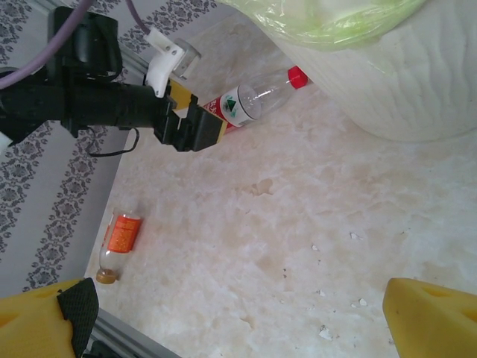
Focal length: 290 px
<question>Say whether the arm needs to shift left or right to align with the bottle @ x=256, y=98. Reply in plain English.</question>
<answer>To line up with the bottle @ x=256, y=98, the gripper must shift right.</answer>
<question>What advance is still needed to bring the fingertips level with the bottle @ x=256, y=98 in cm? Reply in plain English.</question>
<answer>The bottle @ x=256, y=98 lies ahead of the gripper tips, along the gripper axis, by 44.0 centimeters.</answer>
